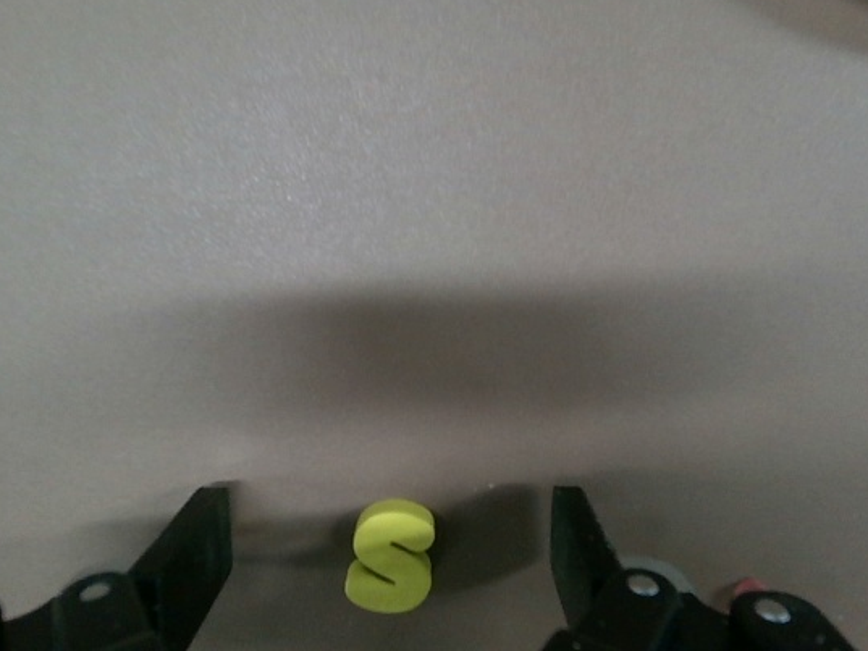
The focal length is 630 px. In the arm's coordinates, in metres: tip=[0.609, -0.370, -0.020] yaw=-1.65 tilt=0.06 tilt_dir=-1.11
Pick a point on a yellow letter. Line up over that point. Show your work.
Yellow letter: at (390, 558)
Spot straight below the gripper: (390, 506)
Offset right in the image ≈ 0.000 m
Offset up in the image ≈ -0.008 m
Image right, in the arm's axes = (cos(yaw), sin(yaw)) = (cos(-1.65), sin(-1.65)) = (-0.079, -0.997)
Image up, in the arm's axes = (-sin(yaw), cos(yaw)) = (0.997, -0.079)
Move = offset right × image right + offset up × image up = 0.000 × (-0.079, -0.997) + (-0.008) × (0.997, -0.079) = (-0.008, 0.001) m
New position = tip + move = (0.609, -0.370) + (-0.008, 0.001) = (0.601, -0.369) m
Distance to move = √((-0.008)² + 0.001²) = 0.008 m
Already lined up (within 0.02 m)? 0.008 < 0.02, so yes
